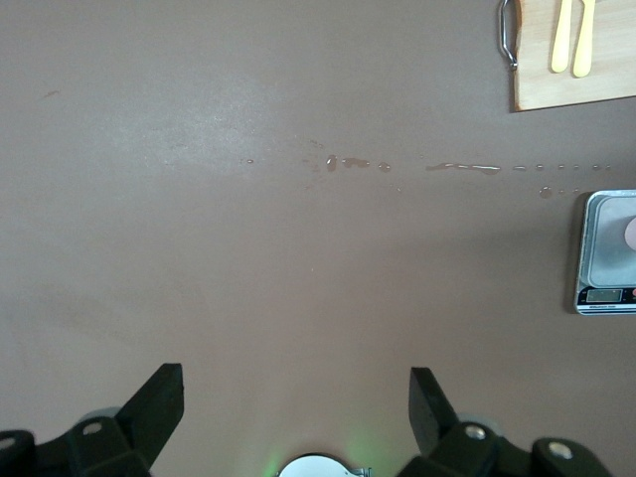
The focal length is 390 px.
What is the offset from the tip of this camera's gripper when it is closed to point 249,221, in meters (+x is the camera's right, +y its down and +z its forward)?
(-0.105, -0.097, 0.461)

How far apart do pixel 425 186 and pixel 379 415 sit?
0.42 metres

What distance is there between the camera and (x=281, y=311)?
25.99 inches

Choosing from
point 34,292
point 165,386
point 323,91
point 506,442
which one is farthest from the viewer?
point 34,292

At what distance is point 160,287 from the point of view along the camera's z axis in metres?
0.66

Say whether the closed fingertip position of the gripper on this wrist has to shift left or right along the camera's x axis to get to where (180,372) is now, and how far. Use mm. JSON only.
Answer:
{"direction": "left", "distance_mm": 46}

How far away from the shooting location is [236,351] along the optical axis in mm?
680

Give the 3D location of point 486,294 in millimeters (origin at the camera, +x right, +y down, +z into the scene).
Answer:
(278, 87, 645)

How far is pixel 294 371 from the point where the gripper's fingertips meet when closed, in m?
0.55

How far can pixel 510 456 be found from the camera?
101 millimetres

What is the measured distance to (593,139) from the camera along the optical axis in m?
0.58

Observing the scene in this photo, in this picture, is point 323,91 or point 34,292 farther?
point 34,292

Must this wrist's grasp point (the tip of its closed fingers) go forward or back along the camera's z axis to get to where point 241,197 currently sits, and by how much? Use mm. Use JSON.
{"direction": "forward", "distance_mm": 452}

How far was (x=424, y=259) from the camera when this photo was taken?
633 millimetres

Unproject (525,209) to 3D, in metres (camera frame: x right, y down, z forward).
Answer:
(0.325, -0.054, 0.610)

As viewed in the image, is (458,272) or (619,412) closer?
(458,272)

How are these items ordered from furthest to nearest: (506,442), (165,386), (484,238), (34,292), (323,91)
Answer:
(34,292), (484,238), (323,91), (165,386), (506,442)

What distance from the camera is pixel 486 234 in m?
0.62

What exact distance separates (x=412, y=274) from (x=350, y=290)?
0.352 feet

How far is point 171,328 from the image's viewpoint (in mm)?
673

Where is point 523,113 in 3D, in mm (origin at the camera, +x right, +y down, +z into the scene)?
(305, -195, 578)

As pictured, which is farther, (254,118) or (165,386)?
(254,118)

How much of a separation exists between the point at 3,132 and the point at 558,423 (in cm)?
106.5

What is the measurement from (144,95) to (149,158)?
0.307ft

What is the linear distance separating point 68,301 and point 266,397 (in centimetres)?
38.7

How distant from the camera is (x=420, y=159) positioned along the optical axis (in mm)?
597

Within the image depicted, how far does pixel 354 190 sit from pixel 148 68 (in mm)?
362
